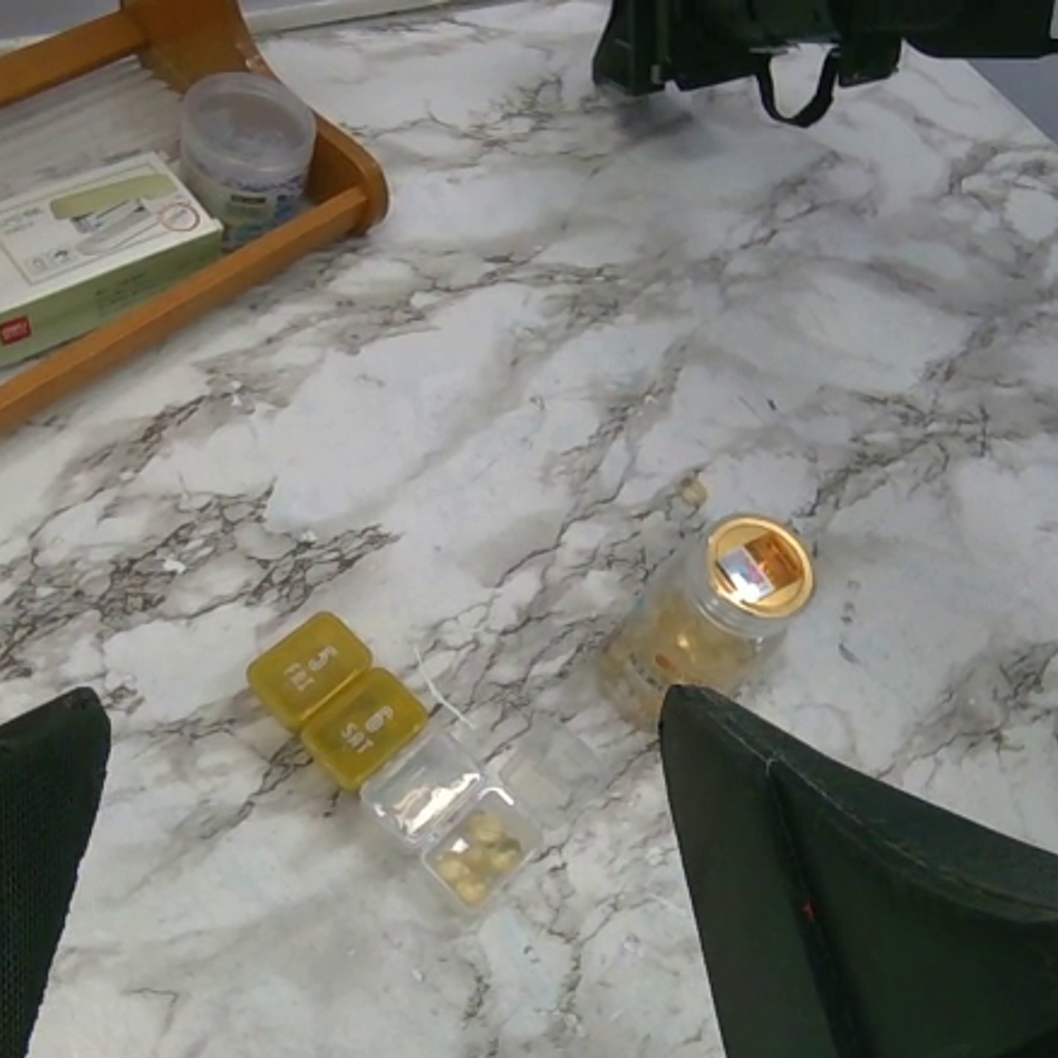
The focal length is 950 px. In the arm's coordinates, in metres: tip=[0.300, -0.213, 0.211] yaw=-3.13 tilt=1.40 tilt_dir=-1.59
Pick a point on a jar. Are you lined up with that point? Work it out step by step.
Jar: at (714, 613)
Spot straight below the gripper: (313, 938)
Gap right in the image ≈ 0.119 m
Gap up in the image ≈ 0.087 m
Image right, in the arm's axes = (cos(yaw), sin(yaw)) = (cos(-3.13), sin(-3.13)) = (-1.000, -0.012)
Image up, in the arm's axes = (-sin(yaw), cos(yaw)) = (0.012, -1.000)
Move = gap right * image right + gap up * image up = 0.119 * (-1.000, -0.012) + 0.087 * (0.012, -1.000) = (-0.118, -0.088) m
New position = tip + move = (0.300, -0.213) + (-0.118, -0.088) = (0.182, -0.301) m
Distance to move = sqrt((-0.118)^2 + (-0.088)^2) = 0.147 m
Lined up (within 0.02 m)? 0.147 >= 0.02, so no
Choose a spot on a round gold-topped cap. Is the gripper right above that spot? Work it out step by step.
Round gold-topped cap: at (755, 560)
Spot straight below the gripper: (313, 938)
Gap right in the image ≈ 0.129 m
Gap up in the image ≈ 0.101 m
Image right, in the arm's axes = (cos(yaw), sin(yaw)) = (cos(-3.13), sin(-3.13)) = (-1.000, -0.012)
Image up, in the arm's axes = (-sin(yaw), cos(yaw)) = (0.012, -1.000)
Move = gap right * image right + gap up * image up = 0.129 * (-1.000, -0.012) + 0.101 * (0.012, -1.000) = (-0.128, -0.103) m
New position = tip + move = (0.300, -0.213) + (-0.128, -0.103) = (0.172, -0.316) m
Distance to move = sqrt((-0.128)^2 + (-0.103)^2) = 0.164 m
Lined up (within 0.02 m)? 0.164 >= 0.02, so no
